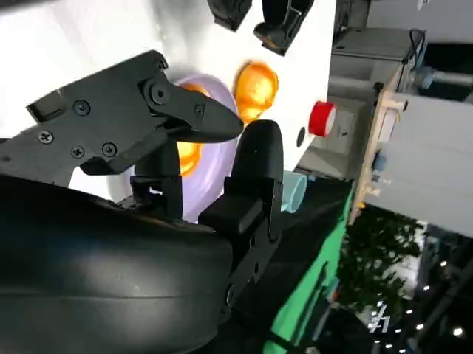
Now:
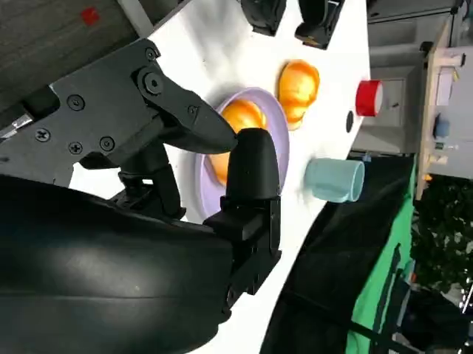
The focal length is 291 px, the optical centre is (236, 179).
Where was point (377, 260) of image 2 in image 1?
[304, 275]
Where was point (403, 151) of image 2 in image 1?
[344, 176]
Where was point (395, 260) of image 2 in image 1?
[321, 277]
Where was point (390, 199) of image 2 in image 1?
[326, 219]
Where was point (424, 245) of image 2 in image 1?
[349, 267]
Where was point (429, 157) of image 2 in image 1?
[365, 187]
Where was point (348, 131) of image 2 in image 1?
[298, 146]
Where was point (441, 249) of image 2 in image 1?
[362, 273]
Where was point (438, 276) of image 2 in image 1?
[356, 297]
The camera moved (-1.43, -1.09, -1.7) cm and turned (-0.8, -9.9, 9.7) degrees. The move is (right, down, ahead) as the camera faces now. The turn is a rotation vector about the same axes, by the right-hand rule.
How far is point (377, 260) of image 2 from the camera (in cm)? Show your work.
In image 1: (304, 275)
Lens distortion: small
With the camera's turn undone = (304, 275) rotated by (0.8, 9.9, -9.7) degrees = (375, 258)
Disparity in x = 375 - 377 = -2 px, too small to triangulate
Depth ≈ 88.5 cm
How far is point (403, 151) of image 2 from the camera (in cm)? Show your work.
In image 1: (344, 176)
Lens distortion: small
With the camera's turn undone = (344, 176) rotated by (0.8, 9.9, -9.7) degrees = (403, 147)
Disparity in y = 147 - 151 = -4 px, too small to triangulate
Depth ≈ 204.4 cm
